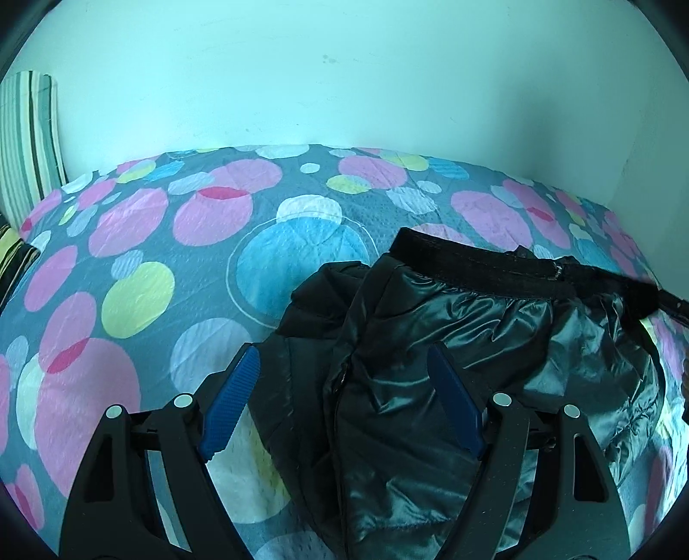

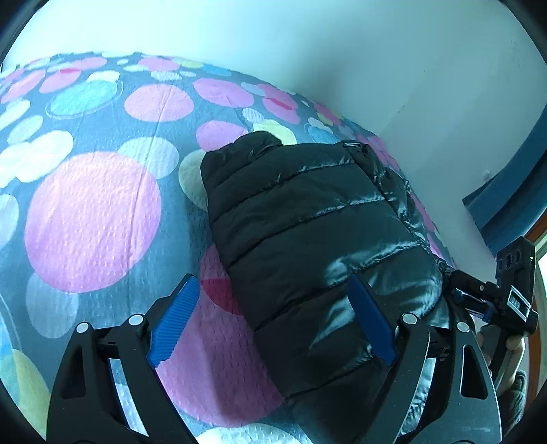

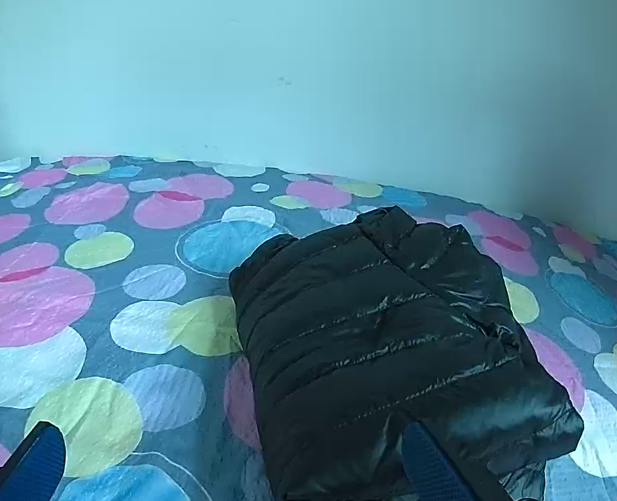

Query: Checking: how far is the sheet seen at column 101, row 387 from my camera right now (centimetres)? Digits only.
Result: 31
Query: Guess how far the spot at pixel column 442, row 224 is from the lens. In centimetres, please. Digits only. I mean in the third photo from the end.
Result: 34
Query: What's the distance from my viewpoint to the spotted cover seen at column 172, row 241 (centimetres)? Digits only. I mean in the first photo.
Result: 27
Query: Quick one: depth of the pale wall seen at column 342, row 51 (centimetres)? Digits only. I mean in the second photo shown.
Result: 55
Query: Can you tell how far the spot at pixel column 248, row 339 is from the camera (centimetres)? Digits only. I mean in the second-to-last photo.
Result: 15
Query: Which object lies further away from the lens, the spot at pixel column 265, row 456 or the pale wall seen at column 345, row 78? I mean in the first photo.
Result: pale wall seen at column 345, row 78
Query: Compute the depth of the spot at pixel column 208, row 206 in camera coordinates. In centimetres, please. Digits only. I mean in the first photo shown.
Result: 32
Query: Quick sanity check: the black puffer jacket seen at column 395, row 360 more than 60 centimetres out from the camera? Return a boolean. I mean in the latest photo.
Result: False
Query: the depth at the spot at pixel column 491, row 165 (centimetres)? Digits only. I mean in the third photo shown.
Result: 84
